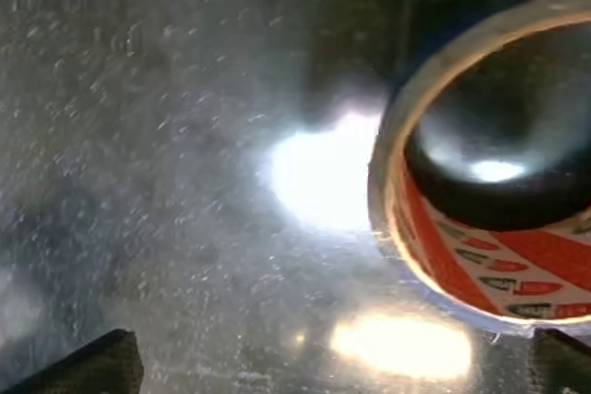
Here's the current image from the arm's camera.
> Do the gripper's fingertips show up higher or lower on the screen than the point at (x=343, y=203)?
lower
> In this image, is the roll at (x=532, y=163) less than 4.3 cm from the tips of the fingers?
no
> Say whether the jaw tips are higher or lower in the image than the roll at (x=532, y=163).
lower
